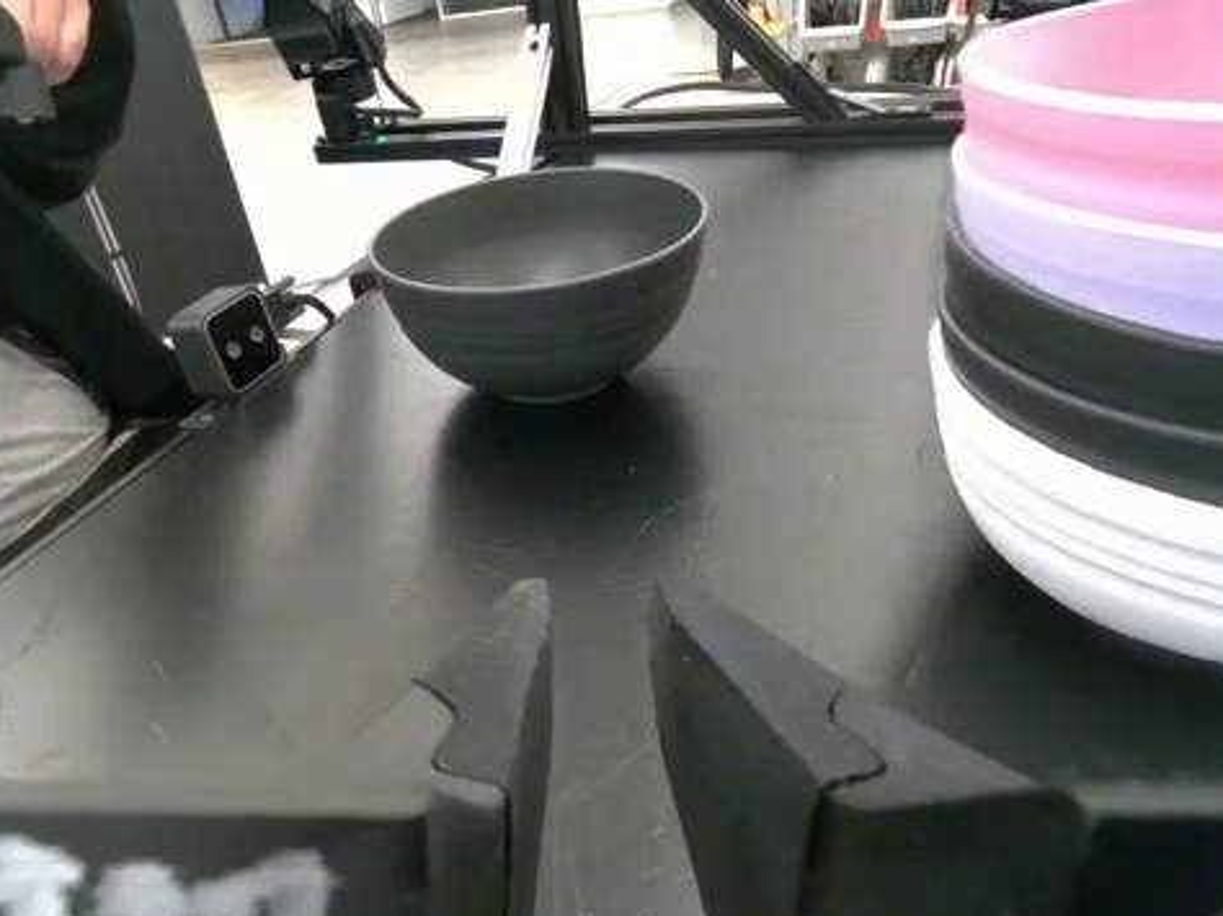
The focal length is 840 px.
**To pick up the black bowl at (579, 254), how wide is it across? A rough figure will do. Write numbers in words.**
One hundred twenty-three millimetres.

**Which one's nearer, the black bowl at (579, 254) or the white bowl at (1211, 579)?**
The white bowl.

